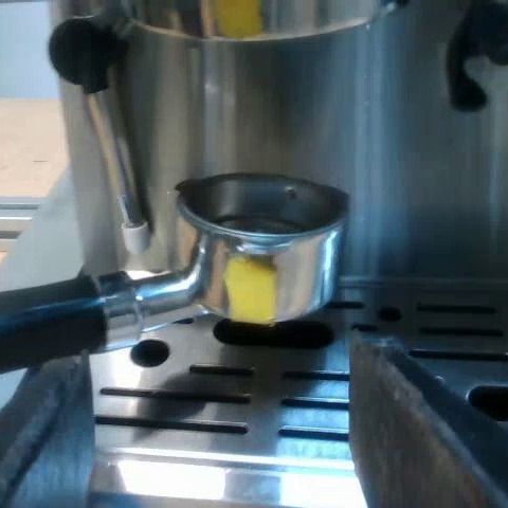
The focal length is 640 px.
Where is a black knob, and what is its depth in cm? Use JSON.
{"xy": [79, 51], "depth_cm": 27.0}
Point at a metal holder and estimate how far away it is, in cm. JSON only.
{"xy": [265, 254], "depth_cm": 22.4}
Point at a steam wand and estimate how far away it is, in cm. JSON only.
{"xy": [114, 160], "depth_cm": 30.7}
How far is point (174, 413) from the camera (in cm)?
26.8
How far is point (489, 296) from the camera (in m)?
0.31
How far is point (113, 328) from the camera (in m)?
0.23
